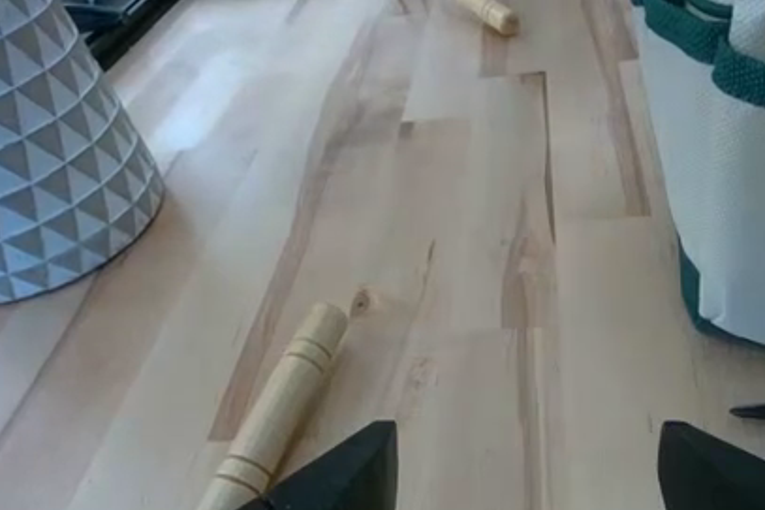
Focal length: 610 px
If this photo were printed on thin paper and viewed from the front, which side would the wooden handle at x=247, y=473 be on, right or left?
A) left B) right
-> A
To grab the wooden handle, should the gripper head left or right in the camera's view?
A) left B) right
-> A
